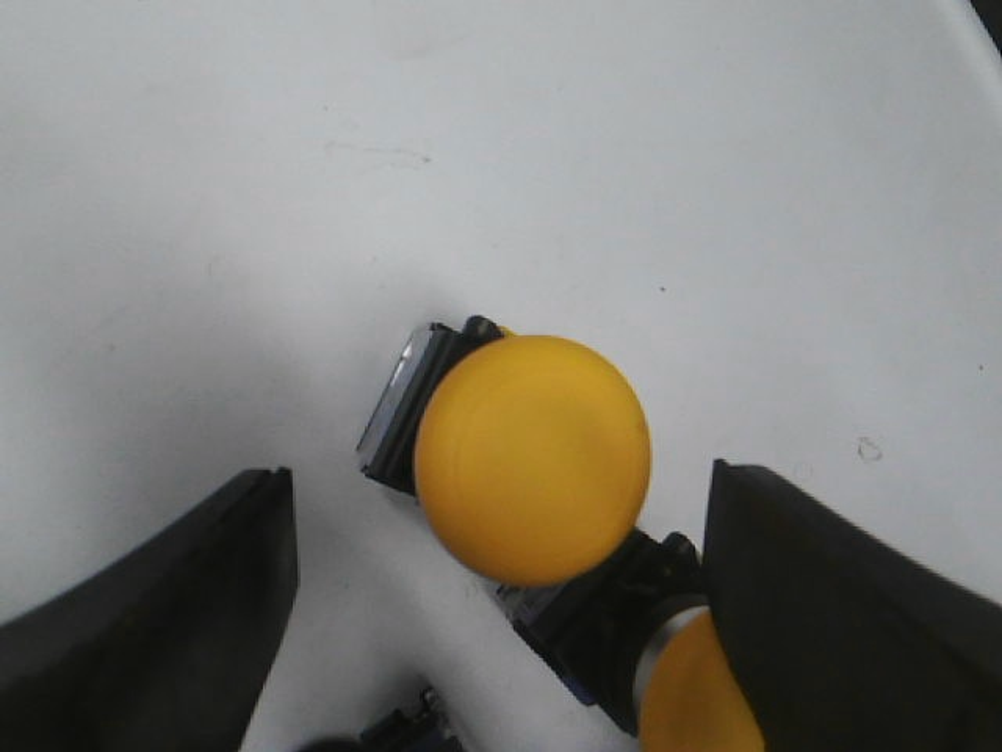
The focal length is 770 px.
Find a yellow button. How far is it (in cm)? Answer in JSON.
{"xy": [534, 439], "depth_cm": 11.8}
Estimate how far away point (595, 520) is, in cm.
12.0
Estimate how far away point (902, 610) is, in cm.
7.5
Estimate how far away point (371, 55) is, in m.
0.184
